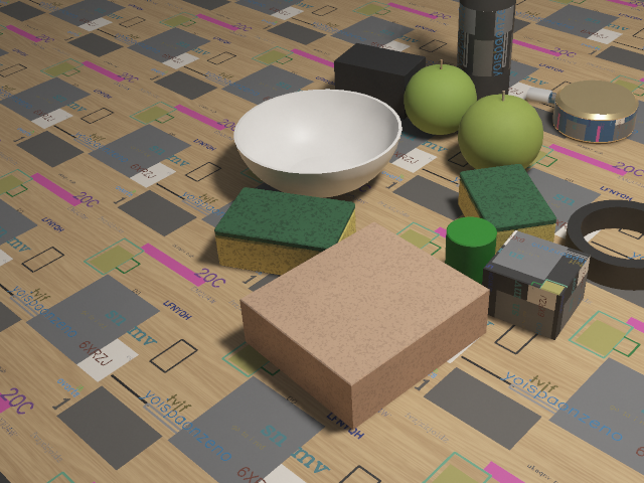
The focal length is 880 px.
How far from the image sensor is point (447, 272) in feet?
2.274

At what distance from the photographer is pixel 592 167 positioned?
886 millimetres

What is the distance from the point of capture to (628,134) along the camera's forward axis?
921 mm

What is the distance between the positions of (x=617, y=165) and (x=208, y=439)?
1.660 feet

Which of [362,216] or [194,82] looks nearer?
[362,216]

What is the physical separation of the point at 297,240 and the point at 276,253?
2.4cm

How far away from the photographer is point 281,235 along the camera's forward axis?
753 millimetres

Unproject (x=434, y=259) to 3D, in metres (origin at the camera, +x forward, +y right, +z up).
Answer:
(0.707, 0.090, -0.014)

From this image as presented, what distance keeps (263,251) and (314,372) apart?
15.8cm

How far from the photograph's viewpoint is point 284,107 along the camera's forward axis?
0.927 m

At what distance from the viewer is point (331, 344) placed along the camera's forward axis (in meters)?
0.634

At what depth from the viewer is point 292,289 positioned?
0.686 metres

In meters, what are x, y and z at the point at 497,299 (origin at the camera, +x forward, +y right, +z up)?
(0.703, 0.140, -0.046)

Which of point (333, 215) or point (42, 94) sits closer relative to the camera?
point (333, 215)

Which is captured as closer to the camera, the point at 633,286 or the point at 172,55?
the point at 633,286

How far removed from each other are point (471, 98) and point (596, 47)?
28.0cm

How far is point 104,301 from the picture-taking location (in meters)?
0.759
